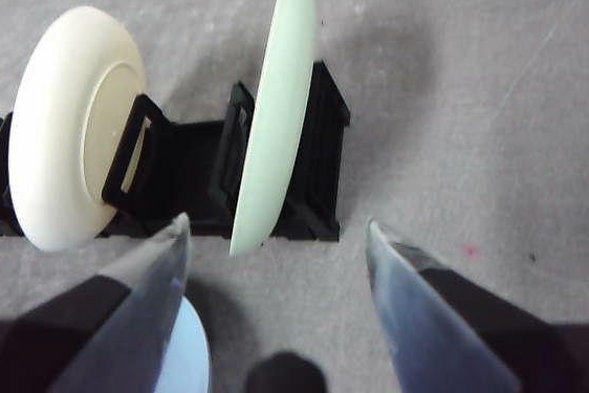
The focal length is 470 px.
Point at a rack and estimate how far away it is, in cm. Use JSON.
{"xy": [180, 172], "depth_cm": 45.5}
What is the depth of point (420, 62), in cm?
41.3
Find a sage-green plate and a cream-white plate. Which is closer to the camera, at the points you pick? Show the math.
Sage-green plate: at (277, 110), depth ≈ 23.9 cm
Cream-white plate: at (71, 125), depth ≈ 31.6 cm
Depths: 23.9 < 31.6
Closer: sage-green plate
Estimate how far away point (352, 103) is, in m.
0.42
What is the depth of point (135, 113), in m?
0.42
